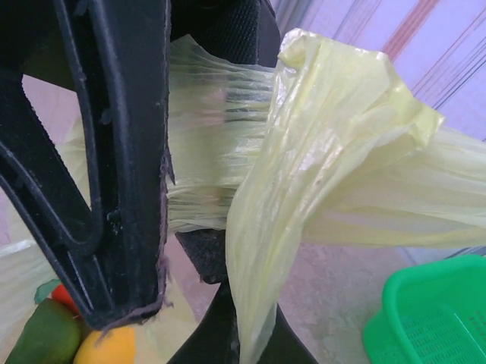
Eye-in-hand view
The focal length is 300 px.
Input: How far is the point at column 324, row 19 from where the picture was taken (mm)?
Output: The depth is 678 mm.
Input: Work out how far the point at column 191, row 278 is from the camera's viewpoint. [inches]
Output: The point at column 191, row 278 sits about 14.2 in away.
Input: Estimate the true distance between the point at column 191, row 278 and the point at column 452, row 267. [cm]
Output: My estimate is 34.0 cm.
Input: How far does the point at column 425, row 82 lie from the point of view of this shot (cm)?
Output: It's about 50.2 cm away.
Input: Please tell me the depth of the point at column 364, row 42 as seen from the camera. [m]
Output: Depth: 0.594 m.
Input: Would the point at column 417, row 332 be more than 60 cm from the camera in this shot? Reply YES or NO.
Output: NO
